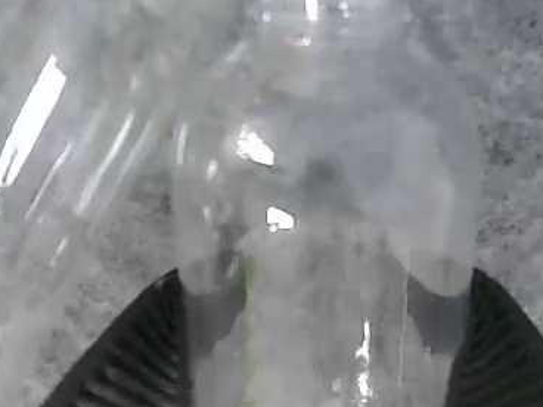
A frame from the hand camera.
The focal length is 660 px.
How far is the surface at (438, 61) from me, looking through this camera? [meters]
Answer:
It's roughly 0.10 meters from the lens.
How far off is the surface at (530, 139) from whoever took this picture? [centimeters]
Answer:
I'd say 11 centimeters.
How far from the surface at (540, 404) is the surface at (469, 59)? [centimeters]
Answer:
Close to 5 centimeters.
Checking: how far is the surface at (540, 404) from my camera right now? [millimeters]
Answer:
Estimated at 91 millimeters.
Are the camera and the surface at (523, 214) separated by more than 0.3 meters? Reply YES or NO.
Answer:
NO
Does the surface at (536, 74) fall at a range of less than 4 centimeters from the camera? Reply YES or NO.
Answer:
NO
